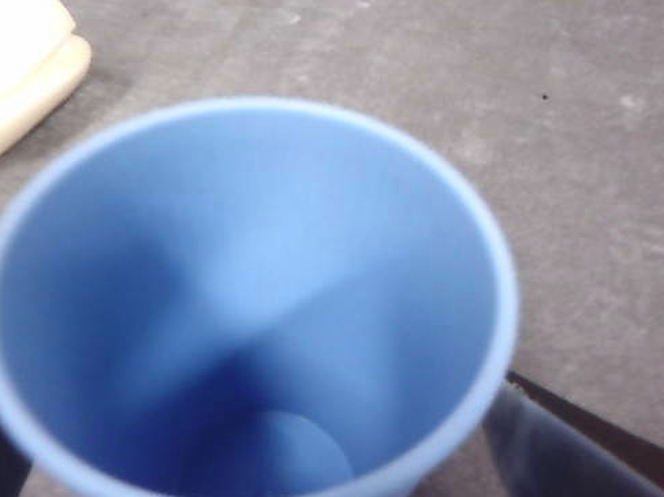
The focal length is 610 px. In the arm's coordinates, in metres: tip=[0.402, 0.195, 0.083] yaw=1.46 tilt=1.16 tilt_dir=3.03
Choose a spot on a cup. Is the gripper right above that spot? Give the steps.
Cup: at (243, 342)
Where the gripper would land: (263, 484)
Error right in the picture: about -0.005 m
Error up in the picture: about 0.022 m
Picture right, in the arm's axes = (cos(yaw), sin(yaw)) = (cos(1.46), sin(1.46)) = (0.111, 0.994)
Picture up, in the arm's axes = (-sin(yaw), cos(yaw)) = (-0.994, 0.111)
Move = error right * picture right + error up * picture up = -0.005 * (0.111, 0.994) + 0.022 * (-0.994, 0.111) = (-0.022, -0.003) m
New position = tip + move = (0.402, 0.195) + (-0.022, -0.003) = (0.380, 0.192) m
Length of the move = sqrt((-0.022)^2 + (-0.003)^2) = 0.022 m
Lined up (within 0.02 m)? 0.022 >= 0.02, so no
